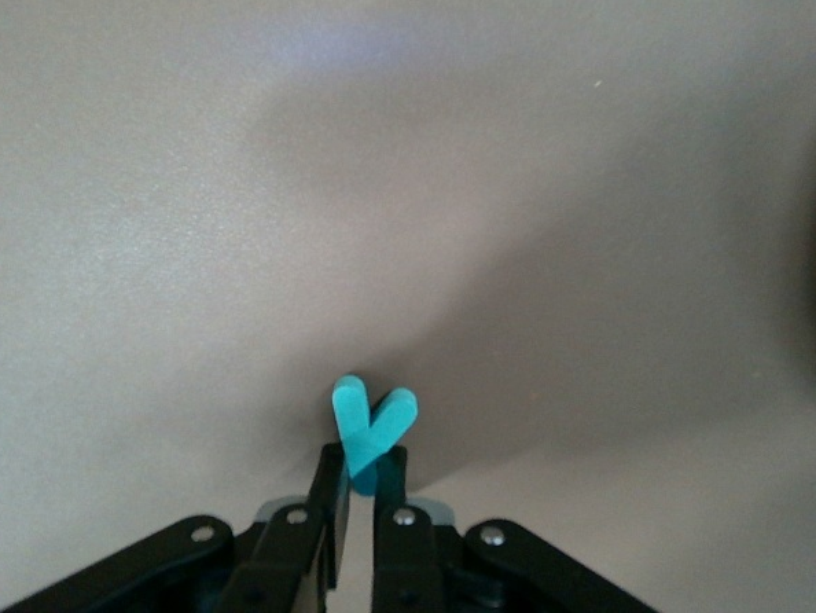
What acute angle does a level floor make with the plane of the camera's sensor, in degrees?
~16°

